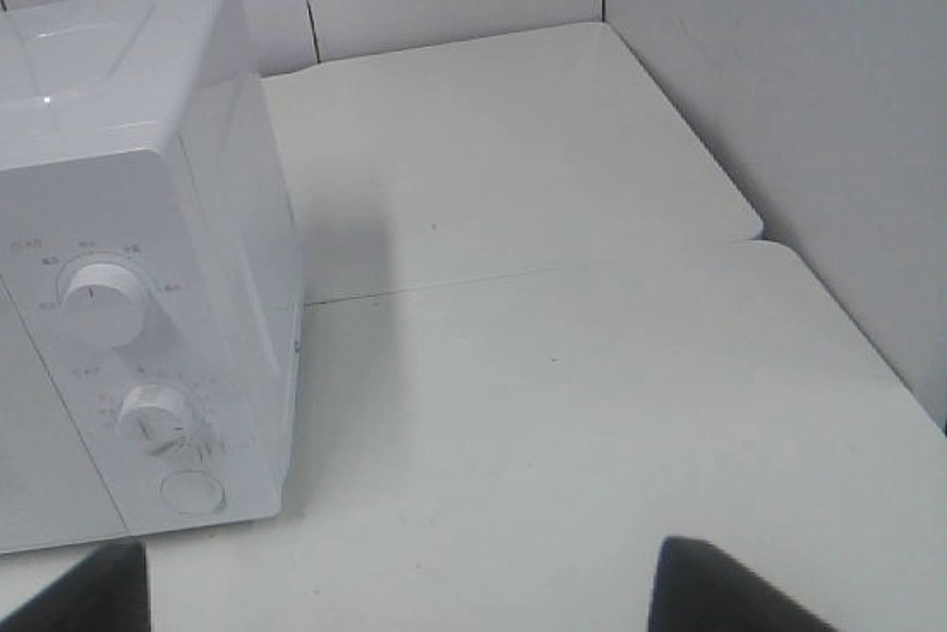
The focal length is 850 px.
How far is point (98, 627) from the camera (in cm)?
10.0
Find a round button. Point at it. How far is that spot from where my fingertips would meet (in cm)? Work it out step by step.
Where the fingertips would meet: pixel (399, 601), depth ~ 12.0 cm
Round button: pixel (194, 493), depth ~ 49.8 cm
Forward = object depth - fingertip depth = 49.8 - 12.0 = 37.8 cm
Right of the fingertips ~ -11.8 cm
Down from the fingertips ~ 3.6 cm
Total distance = sqrt(forward**2 + right**2 + down**2) = sqrt(37.8**2 + (-11.8)**2 + 3.6**2) = 39.8 cm
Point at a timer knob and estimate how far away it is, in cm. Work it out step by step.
Pixel: (107, 299)
Edge pixels: (62, 305), (146, 305)
Apparent size = 146 - 62 = 84 px
True size ~ 3.7 cm
Distance from the camera = focal length * true size / apparent size = 850 * 3.7 / 84 = 37.4 cm
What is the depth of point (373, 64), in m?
1.15
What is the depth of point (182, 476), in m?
0.49
